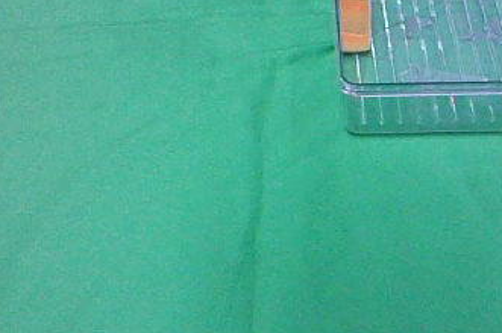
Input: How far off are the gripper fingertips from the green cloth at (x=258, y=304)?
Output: Measured from the fingertips, the green cloth at (x=258, y=304) is 27.0 cm away.
